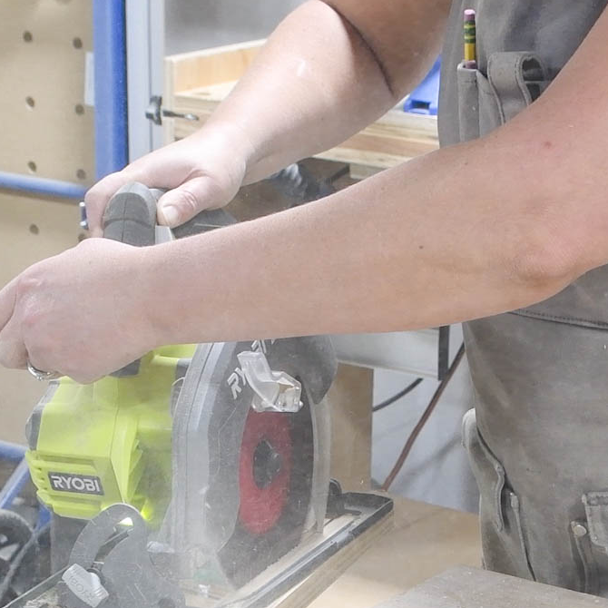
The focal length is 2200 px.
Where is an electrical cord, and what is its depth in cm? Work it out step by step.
Location: (423, 419)
Endpoints: (384, 489), (464, 345)
Size in pixels = √((464 - 384)² + (489 - 345)²) = 165 px
True size ≈ 17.4 cm
Distance = focal length · true size / size in pixels = 2200 · 17.4 / 165 = 232.0 cm
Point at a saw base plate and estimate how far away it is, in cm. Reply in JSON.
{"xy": [201, 607], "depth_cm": 141.2}
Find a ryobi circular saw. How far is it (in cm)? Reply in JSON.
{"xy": [188, 477], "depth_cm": 141.5}
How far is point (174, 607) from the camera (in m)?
1.40
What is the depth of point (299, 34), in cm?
152.3
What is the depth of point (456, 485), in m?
2.49
